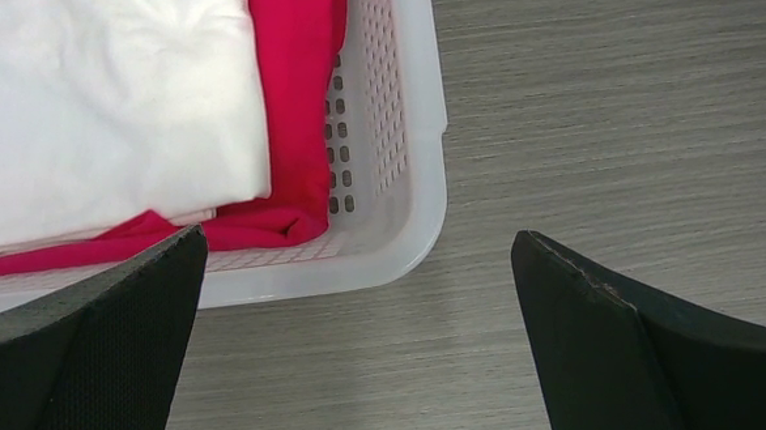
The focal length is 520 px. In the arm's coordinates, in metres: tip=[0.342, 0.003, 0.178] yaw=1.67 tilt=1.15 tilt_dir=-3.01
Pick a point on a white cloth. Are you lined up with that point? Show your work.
White cloth: at (110, 96)
Spot straight below the gripper: (375, 260)
Error right in the picture ~ -0.144 m
Error up in the picture ~ 0.093 m
Picture right, in the arm's axes = (cos(yaw), sin(yaw)) = (cos(1.67), sin(1.67)) = (-0.099, 0.995)
Picture up, in the arm's axes = (-sin(yaw), cos(yaw)) = (-0.995, -0.099)
Move = error right * picture right + error up * picture up = -0.144 * (-0.099, 0.995) + 0.093 * (-0.995, -0.099) = (-0.078, -0.152) m
Goal = tip + move = (0.342, 0.003) + (-0.078, -0.152) = (0.264, -0.149) m
Length of the move = sqrt((-0.078)**2 + (-0.152)**2) = 0.171 m
Lined up (within 0.02 m)? 0.171 >= 0.02, so no
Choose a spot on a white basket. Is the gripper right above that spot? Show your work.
White basket: at (387, 114)
Spot straight below the gripper: (375, 260)
Error right in the picture ~ 0.004 m
Error up in the picture ~ 0.075 m
Picture right, in the arm's axes = (cos(yaw), sin(yaw)) = (cos(1.67), sin(1.67)) = (-0.099, 0.995)
Picture up, in the arm's axes = (-sin(yaw), cos(yaw)) = (-0.995, -0.099)
Move = error right * picture right + error up * picture up = 0.004 * (-0.099, 0.995) + 0.075 * (-0.995, -0.099) = (-0.075, -0.003) m
Goal = tip + move = (0.342, 0.003) + (-0.075, -0.003) = (0.267, 0.000) m
Length of the move = sqrt((-0.075)**2 + (-0.003)**2) = 0.075 m
Lined up (within 0.02 m)? 0.075 >= 0.02, so no
